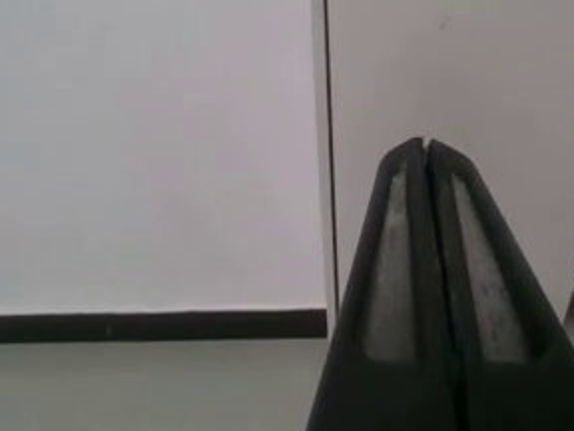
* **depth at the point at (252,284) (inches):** 47.5
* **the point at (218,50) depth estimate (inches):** 35.0
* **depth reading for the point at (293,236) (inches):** 44.0
